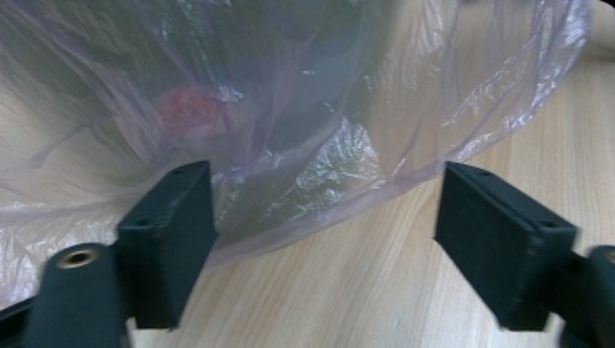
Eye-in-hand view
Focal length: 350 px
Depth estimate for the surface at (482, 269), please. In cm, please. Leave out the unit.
8.6
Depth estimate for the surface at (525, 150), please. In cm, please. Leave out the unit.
24.0
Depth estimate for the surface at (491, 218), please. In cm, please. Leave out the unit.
8.2
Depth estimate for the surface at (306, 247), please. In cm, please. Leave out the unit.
19.4
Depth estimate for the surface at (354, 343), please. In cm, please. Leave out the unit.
16.0
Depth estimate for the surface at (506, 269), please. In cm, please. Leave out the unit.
7.8
